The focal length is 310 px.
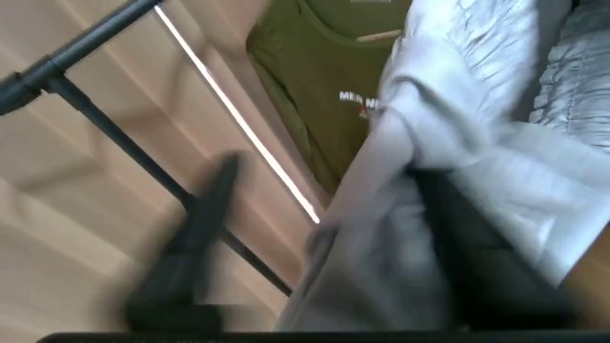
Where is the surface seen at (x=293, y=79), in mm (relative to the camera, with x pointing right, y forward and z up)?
(-13, 642, 187)

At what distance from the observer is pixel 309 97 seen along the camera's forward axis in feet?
2.161

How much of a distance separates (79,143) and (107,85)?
138 millimetres

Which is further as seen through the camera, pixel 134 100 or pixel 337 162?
pixel 337 162

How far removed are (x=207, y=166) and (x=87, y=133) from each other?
25.0 cm

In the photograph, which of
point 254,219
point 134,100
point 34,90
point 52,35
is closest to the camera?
point 34,90

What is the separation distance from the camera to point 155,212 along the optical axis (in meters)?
0.756

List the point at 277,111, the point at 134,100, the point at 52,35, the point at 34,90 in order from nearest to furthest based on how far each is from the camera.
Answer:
the point at 34,90
the point at 52,35
the point at 134,100
the point at 277,111

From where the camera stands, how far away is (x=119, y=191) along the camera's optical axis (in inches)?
27.14

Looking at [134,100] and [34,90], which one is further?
[134,100]

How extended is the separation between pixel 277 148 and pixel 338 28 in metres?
0.334

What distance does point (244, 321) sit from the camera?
1.018 metres

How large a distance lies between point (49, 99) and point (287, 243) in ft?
2.273

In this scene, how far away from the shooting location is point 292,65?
2.025 ft

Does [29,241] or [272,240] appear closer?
[29,241]

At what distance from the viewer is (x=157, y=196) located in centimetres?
75.0

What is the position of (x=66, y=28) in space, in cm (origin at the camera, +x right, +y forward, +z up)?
(-39.4, 52.3, 24.0)

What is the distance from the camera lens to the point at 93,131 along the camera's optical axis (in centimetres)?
63.5

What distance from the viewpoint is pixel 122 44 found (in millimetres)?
563

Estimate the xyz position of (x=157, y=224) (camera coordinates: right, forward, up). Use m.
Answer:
(-0.347, 0.760, -0.134)

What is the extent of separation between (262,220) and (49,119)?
1.791 ft

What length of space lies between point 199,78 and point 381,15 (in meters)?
0.360

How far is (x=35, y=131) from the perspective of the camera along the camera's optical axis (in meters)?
0.564
